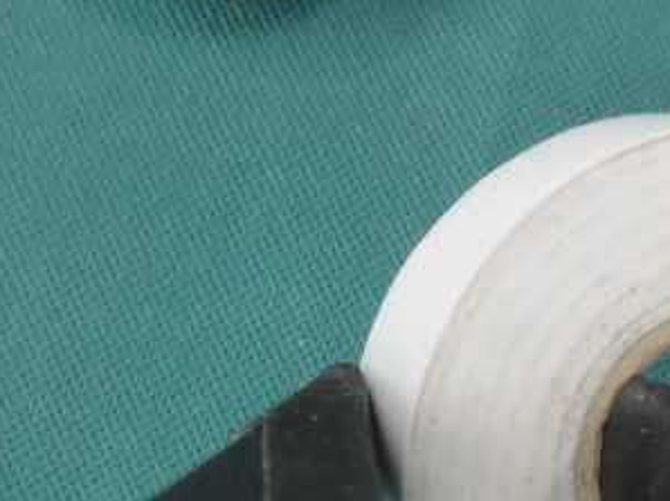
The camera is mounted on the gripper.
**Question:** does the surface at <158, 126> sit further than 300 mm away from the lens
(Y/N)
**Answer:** N

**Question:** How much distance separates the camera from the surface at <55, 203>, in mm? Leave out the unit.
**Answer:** 221

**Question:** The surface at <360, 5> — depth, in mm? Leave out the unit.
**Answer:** 236

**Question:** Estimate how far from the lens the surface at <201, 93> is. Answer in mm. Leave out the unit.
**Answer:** 229

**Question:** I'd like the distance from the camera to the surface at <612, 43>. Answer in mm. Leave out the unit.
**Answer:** 242

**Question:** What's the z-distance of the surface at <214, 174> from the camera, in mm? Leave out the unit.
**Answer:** 227

